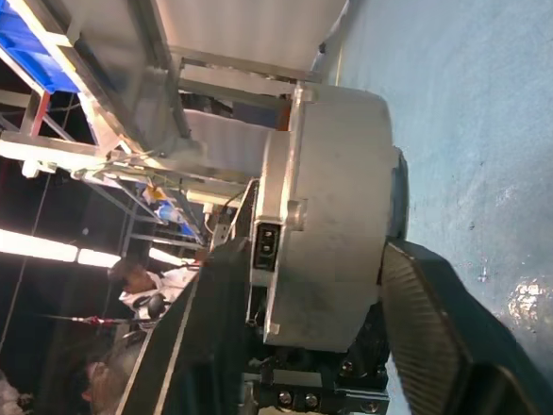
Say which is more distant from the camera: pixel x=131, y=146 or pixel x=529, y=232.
pixel x=131, y=146
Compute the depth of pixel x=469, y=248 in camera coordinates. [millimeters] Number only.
210
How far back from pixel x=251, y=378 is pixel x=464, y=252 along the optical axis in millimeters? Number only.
100
